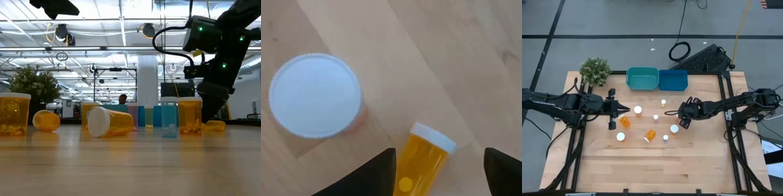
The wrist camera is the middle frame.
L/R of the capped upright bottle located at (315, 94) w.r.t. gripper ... left
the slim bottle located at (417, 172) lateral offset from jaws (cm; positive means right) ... -1
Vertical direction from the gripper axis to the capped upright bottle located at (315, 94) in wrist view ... up
